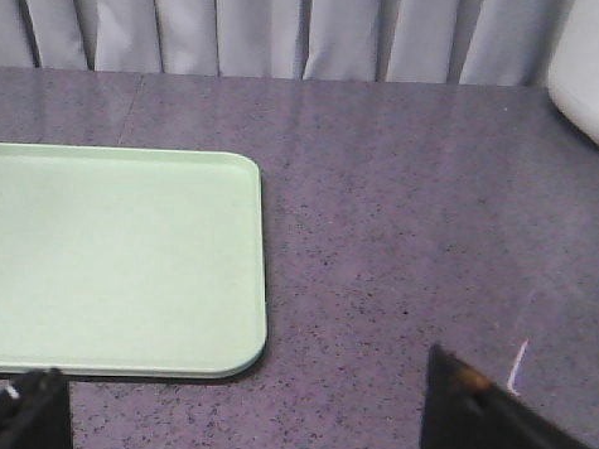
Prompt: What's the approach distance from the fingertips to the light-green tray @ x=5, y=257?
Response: Approx. 0.317 m.

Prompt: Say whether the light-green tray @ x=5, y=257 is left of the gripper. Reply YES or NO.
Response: YES.

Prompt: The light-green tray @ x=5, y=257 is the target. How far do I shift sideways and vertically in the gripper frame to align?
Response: 0.167 m to the left and 0.099 m down.

